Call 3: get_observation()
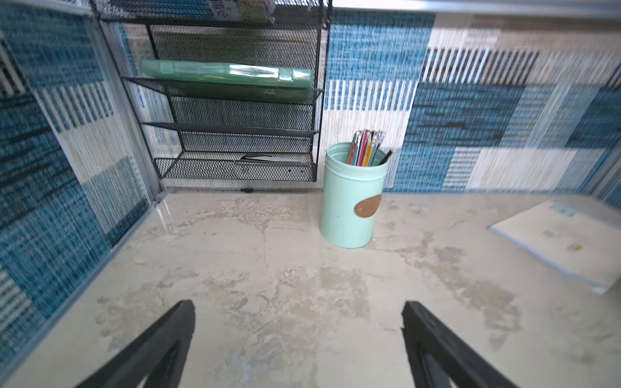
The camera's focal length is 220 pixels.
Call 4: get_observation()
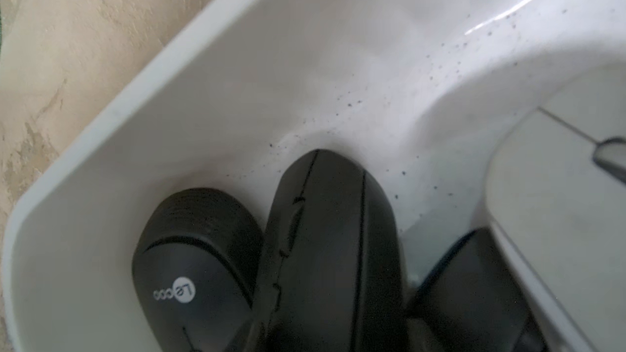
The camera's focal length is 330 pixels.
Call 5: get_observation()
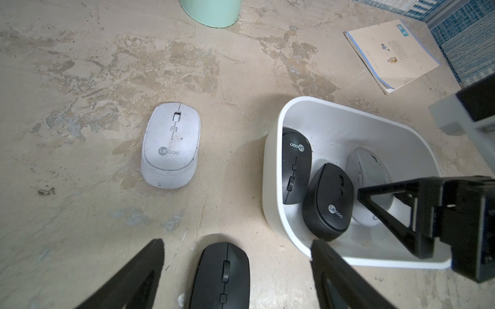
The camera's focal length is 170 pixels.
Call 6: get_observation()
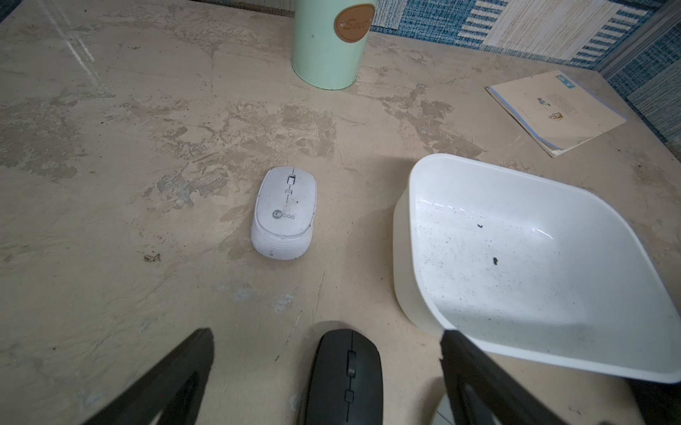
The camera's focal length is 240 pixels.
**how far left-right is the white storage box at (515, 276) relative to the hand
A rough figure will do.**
Estimate: 206 mm to the right.

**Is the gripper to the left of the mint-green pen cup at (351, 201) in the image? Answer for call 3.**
yes

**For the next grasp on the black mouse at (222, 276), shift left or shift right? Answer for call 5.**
I'd say left.

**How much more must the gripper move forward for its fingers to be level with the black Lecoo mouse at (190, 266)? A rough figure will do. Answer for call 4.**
I'd say 22 mm.

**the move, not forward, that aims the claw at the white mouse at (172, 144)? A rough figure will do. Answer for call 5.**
70 mm to the left and 11 mm up should do it.

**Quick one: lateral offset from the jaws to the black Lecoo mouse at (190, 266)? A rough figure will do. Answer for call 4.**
Maybe 50 mm to the left.

